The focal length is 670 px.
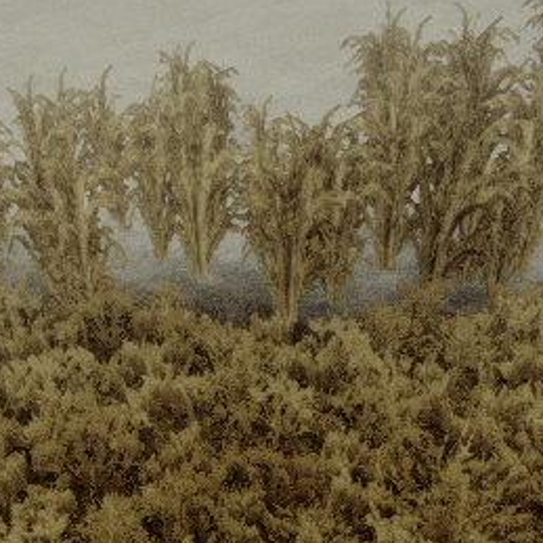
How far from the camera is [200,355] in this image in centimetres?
641

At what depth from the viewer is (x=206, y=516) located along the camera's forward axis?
4.50 m

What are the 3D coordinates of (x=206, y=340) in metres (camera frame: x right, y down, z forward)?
(-0.62, 0.61, 6.02)

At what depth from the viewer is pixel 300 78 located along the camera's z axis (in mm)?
13152

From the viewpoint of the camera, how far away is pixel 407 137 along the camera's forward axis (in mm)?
6631

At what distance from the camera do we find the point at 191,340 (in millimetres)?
6247

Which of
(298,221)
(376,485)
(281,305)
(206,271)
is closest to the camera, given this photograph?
(376,485)

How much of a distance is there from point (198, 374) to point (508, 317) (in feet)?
9.19

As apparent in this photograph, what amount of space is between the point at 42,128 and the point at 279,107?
17.0 ft

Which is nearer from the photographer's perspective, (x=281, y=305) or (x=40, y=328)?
(x=40, y=328)

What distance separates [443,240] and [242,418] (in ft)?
9.23

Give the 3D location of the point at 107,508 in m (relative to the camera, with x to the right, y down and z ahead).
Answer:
(-1.13, 1.61, 4.46)

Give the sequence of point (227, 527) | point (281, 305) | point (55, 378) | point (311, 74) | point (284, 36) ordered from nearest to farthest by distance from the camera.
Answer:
point (227, 527) → point (55, 378) → point (281, 305) → point (311, 74) → point (284, 36)

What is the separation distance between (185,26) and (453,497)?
14856 millimetres

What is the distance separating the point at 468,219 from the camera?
704cm

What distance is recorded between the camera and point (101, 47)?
15909 millimetres

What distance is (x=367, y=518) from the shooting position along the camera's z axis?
4589 millimetres

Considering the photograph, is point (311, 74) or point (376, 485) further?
point (311, 74)

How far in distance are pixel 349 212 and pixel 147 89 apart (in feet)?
26.0

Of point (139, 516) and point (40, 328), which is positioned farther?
point (40, 328)

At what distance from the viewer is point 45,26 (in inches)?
707

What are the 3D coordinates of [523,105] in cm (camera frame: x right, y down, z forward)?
(237, -165, 734)

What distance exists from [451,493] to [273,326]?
2215mm
